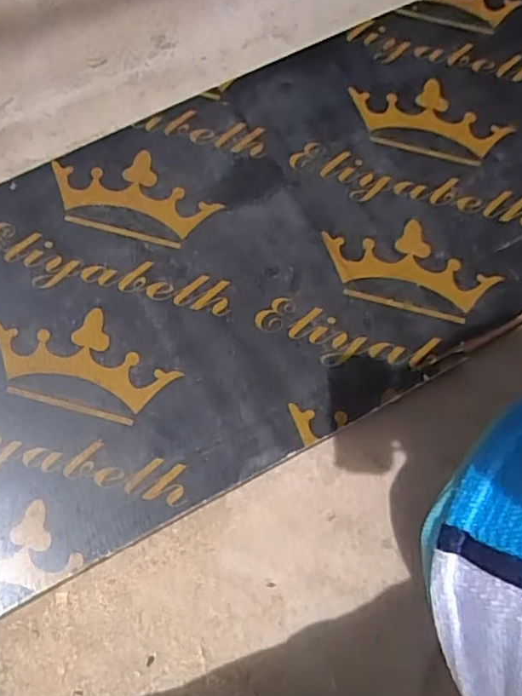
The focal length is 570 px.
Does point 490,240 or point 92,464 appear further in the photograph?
point 490,240

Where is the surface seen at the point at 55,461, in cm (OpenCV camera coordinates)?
(-17.9, 9.7, 46.0)

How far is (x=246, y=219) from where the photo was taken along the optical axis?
57.7cm

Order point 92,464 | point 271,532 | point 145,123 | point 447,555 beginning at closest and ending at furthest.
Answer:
point 447,555
point 92,464
point 271,532
point 145,123

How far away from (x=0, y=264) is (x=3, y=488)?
210mm

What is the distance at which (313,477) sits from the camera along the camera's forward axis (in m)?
0.558

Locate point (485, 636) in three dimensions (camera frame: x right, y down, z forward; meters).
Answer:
(0.081, 0.111, 0.239)

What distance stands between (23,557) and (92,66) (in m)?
0.565

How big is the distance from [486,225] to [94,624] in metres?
0.536

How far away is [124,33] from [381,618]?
710mm

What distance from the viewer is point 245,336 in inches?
21.11

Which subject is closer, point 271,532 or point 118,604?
point 118,604

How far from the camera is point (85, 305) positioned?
51.1 centimetres

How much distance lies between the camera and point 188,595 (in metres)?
0.498

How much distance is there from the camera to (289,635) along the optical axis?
508 mm

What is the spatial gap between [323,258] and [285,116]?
0.545 ft

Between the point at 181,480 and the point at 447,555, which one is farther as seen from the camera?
the point at 181,480

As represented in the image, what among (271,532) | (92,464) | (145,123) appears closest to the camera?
(92,464)

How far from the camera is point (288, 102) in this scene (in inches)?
24.81

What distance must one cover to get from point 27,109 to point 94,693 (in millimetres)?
610

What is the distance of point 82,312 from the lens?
509mm

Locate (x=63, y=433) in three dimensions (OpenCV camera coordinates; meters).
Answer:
(-0.176, 0.074, 0.470)

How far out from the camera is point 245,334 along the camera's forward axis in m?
0.537
